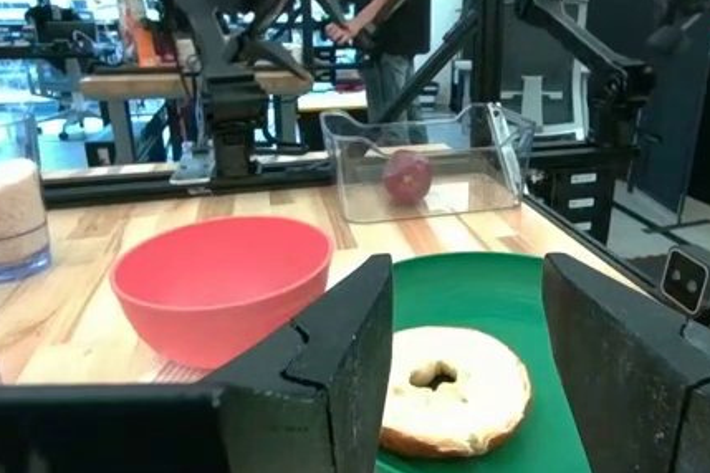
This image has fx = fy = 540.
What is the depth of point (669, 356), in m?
0.064
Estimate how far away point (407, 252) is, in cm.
56.1
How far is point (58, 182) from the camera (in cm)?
72.5
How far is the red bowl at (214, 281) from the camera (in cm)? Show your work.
Physical span ≈ 14.9 cm
Edge pixels: (135, 331), (310, 226)
Span in the image = √((310 − 135)² + (331 − 226)²) = 204 px
Distance from the camera = focal length × physical span / span in the image = 540 × 14.9 / 204 = 39.4 cm
